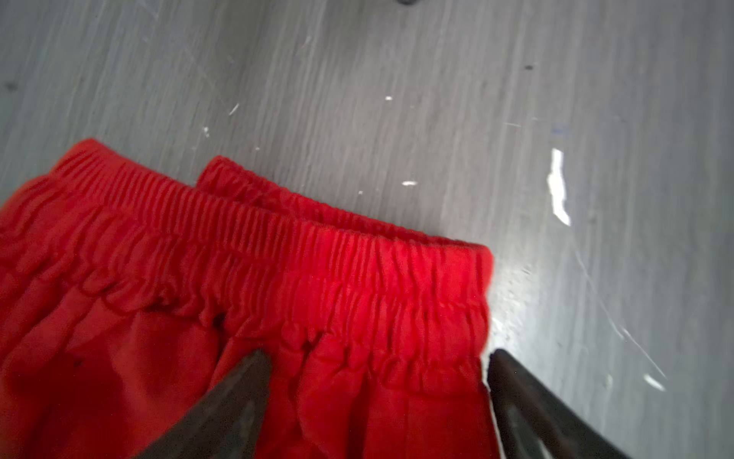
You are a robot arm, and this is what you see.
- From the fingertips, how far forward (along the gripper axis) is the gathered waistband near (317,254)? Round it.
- 1 inch
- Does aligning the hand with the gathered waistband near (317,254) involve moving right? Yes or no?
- no
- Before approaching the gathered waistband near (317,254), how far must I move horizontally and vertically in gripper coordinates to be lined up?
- 0.021 m left and 0.031 m up
